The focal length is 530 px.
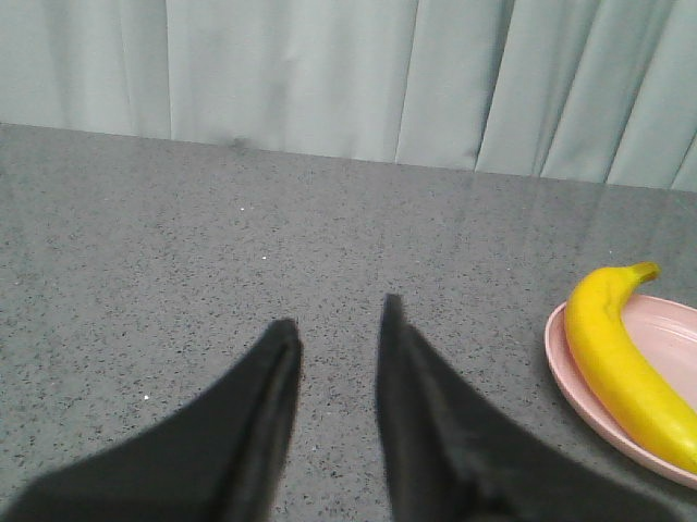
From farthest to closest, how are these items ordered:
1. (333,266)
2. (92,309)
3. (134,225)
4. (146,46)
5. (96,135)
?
(96,135)
(146,46)
(134,225)
(333,266)
(92,309)

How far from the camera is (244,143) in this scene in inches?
30.09

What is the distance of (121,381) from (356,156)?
0.47m

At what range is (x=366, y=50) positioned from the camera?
683mm

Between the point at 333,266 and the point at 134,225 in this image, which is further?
the point at 134,225

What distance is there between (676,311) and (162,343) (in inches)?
17.05

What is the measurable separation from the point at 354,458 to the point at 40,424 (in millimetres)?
200

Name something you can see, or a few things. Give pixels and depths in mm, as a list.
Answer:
- plate (572, 375): 413 mm
- banana (620, 357): 378 mm

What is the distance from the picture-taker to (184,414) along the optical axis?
0.08 metres

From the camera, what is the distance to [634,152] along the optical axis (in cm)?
75.0

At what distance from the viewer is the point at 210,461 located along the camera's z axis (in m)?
0.07

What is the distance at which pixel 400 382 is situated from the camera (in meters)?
0.10

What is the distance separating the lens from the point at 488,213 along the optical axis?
0.66 m

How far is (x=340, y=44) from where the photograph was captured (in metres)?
0.68

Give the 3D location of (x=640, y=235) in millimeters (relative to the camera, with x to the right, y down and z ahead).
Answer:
(348, -2, 643)

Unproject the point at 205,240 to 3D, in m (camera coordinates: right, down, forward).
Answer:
(-0.147, 0.004, 0.545)

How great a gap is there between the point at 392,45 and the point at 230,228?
31.3 centimetres

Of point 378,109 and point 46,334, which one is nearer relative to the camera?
point 46,334
